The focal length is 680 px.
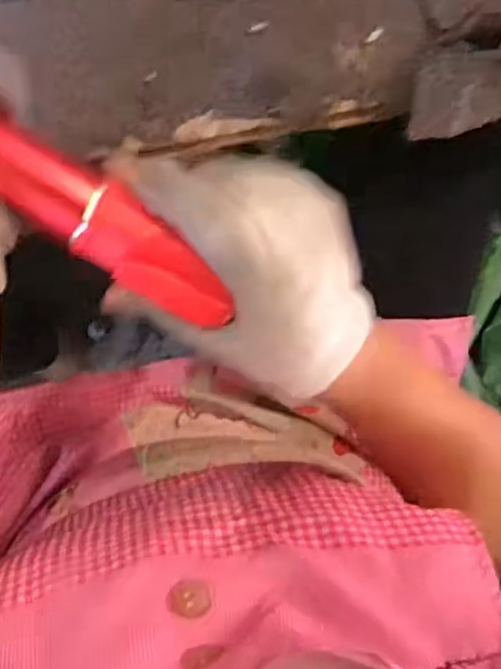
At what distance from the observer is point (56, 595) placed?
0.259 meters

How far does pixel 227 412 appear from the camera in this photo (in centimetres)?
52.2

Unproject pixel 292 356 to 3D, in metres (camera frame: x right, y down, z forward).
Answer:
(0.018, 0.011, 0.304)

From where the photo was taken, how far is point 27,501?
0.473 meters

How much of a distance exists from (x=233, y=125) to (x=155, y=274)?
122 mm

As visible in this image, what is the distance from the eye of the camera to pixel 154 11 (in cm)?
35.6

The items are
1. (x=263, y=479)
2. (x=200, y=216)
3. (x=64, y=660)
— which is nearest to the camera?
(x=64, y=660)

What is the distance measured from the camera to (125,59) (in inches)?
13.93

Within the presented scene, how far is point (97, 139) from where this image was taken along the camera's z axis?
13.83 inches

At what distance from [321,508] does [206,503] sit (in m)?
0.054

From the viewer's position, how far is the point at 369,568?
0.271 metres

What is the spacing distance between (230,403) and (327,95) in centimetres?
24.5

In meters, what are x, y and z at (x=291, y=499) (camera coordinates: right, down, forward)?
(0.019, 0.077, 0.308)

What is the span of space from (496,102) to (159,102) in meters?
0.182

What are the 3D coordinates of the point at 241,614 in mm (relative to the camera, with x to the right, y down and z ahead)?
(-3, 105, 244)

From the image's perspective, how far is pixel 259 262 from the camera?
273 millimetres

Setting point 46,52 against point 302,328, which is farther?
point 46,52

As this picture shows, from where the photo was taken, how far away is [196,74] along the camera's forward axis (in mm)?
359

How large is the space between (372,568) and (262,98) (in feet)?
0.784

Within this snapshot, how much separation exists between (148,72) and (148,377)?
0.267 metres

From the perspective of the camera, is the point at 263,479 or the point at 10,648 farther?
the point at 263,479

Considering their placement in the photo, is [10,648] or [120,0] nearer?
[10,648]

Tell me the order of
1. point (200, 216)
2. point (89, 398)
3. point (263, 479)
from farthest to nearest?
point (89, 398), point (263, 479), point (200, 216)
